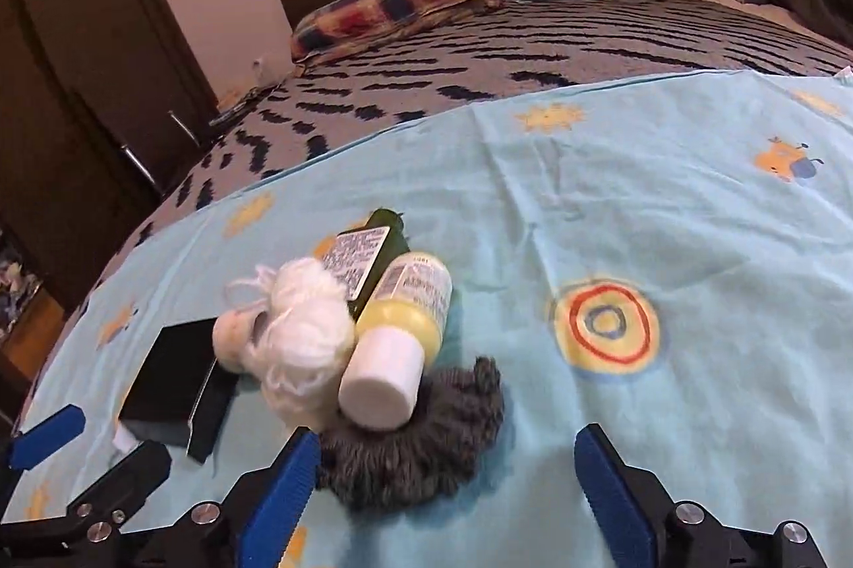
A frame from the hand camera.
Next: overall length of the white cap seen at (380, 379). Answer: I'd say 3.3 cm.
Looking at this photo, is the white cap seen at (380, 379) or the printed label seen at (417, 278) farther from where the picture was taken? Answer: The printed label is further.
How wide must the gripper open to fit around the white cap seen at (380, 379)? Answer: It's about 2.2 cm across.
